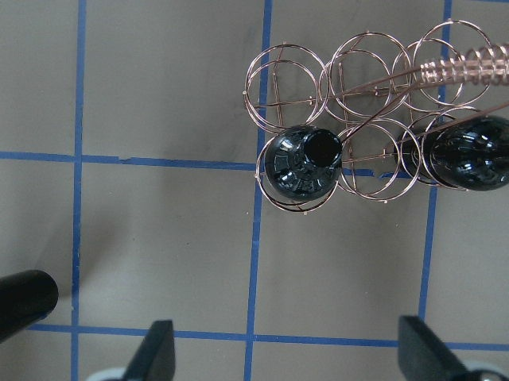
<question>Vertically, in the tool's frame, how far is it from the tool tip's line to the bottle seen at (303,158)?
Options: 0.072 metres down | 0.072 metres up</question>
<answer>0.072 metres up</answer>
<question>How far does the arm still need to advance before the fingertips are even with the bottle seen at (303,158)?
Options: 0.090 metres | 0.164 metres</question>
<answer>0.090 metres</answer>
<question>How far to the left or right of where the gripper is pointing is the bottle seen at (303,158) (metres)?</question>
<answer>0.019 metres right</answer>
